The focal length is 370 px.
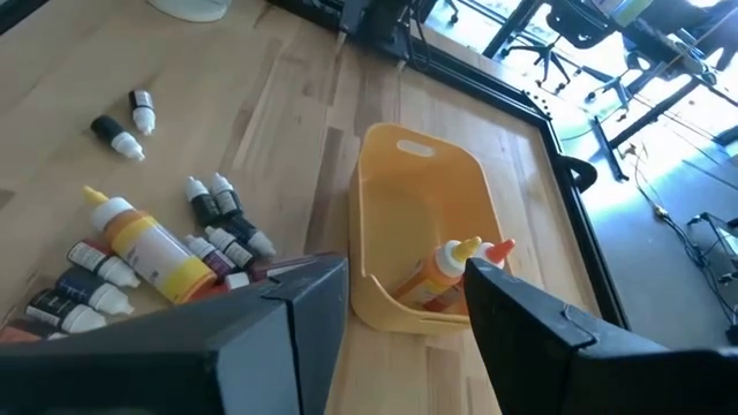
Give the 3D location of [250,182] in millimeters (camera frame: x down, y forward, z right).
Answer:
(-25, 374, -126)

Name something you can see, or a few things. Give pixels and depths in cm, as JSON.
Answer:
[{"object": "tray", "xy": [422, 219], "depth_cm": 44.5}]

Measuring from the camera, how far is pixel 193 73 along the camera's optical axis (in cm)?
41.9

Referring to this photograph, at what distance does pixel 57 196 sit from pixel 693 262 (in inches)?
131.67

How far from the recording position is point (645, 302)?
6.671 ft

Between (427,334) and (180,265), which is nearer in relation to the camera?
(180,265)

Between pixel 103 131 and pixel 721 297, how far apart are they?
131.46 inches

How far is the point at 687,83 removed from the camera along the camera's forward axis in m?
2.563

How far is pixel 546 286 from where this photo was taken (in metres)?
0.484

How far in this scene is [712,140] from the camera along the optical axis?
3620mm

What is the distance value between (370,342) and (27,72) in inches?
15.44

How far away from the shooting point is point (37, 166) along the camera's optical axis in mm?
294

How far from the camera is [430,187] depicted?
451 millimetres

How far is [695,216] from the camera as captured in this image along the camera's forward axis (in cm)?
294.1

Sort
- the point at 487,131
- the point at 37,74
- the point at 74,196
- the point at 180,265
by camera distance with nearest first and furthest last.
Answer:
the point at 180,265, the point at 74,196, the point at 37,74, the point at 487,131

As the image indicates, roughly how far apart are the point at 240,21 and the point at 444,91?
33.6 cm

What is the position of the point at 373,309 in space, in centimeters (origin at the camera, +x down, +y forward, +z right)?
(8.3, 30.6, -0.3)

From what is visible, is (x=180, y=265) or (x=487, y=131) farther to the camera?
(x=487, y=131)
